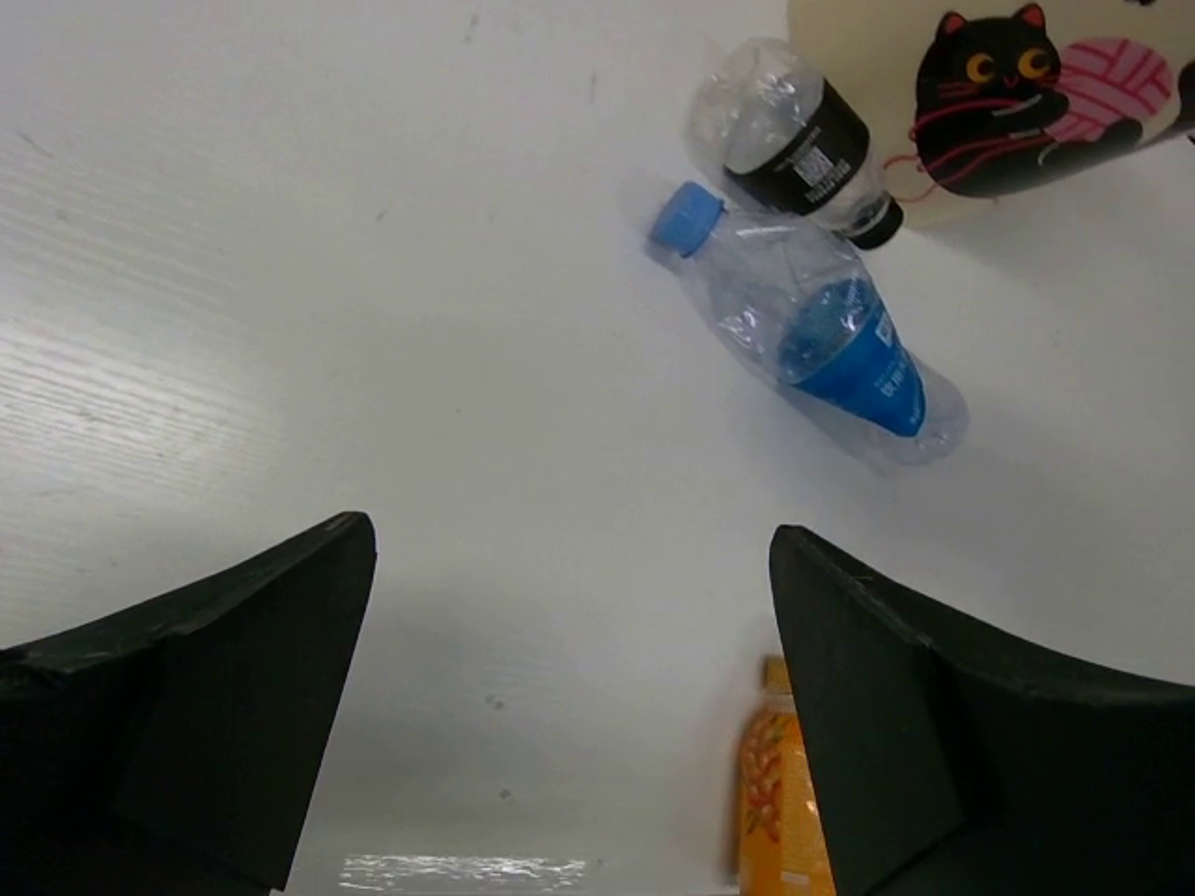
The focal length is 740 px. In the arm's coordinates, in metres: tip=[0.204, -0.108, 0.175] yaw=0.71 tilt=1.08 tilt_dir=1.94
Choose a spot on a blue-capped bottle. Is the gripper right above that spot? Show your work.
Blue-capped bottle: at (798, 308)
Going straight down, the gripper lands at: (357, 530)
Error right in the image ≈ 0.212 m
Error up in the image ≈ 0.117 m
Image right, in the arm's axes = (cos(yaw), sin(yaw)) = (cos(0.71), sin(0.71)) = (0.758, 0.652)
Image up, in the arm's axes = (-sin(yaw), cos(yaw)) = (-0.652, 0.758)
Move = error right × image right + error up × image up = 0.212 × (0.758, 0.652) + 0.117 × (-0.652, 0.758) = (0.084, 0.227) m
Goal = tip + move = (0.204, -0.108) + (0.084, 0.227) = (0.288, 0.119) m
Length of the move = √(0.084² + 0.227²) = 0.242 m
Lined up (within 0.02 m)? 0.242 ≥ 0.02, so no
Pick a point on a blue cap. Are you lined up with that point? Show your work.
Blue cap: at (686, 223)
Going straight down, the gripper lands at: (357, 530)
Error right in the image ≈ 0.138 m
Error up in the image ≈ 0.147 m
Image right, in the arm's axes = (cos(yaw), sin(yaw)) = (cos(0.71), sin(0.71)) = (0.758, 0.652)
Image up, in the arm's axes = (-sin(yaw), cos(yaw)) = (-0.652, 0.758)
Move = error right × image right + error up × image up = 0.138 × (0.758, 0.652) + 0.147 × (-0.652, 0.758) = (0.009, 0.201) m
Goal = tip + move = (0.204, -0.108) + (0.009, 0.201) = (0.213, 0.093) m
Length of the move = √(0.009² + 0.201²) = 0.201 m
Lined up (within 0.02 m)? 0.201 ≥ 0.02, so no
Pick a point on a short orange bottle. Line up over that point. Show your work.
Short orange bottle: at (781, 844)
Going straight down, the gripper lands at: (357, 530)
Error right in the image ≈ 0.187 m
Error up in the image ≈ -0.145 m
Image right, in the arm's axes = (cos(yaw), sin(yaw)) = (cos(0.71), sin(0.71)) = (0.758, 0.652)
Image up, in the arm's axes = (-sin(yaw), cos(yaw)) = (-0.652, 0.758)
Move = error right × image right + error up × image up = 0.187 × (0.758, 0.652) + (-0.145) × (-0.652, 0.758) = (0.236, 0.012) m
Goal = tip + move = (0.204, -0.108) + (0.236, 0.012) = (0.440, -0.096) m
Length of the move = √(0.236² + 0.012²) = 0.236 m
Lined up already (within 0.02 m)? 0.236 ≥ 0.02, so no
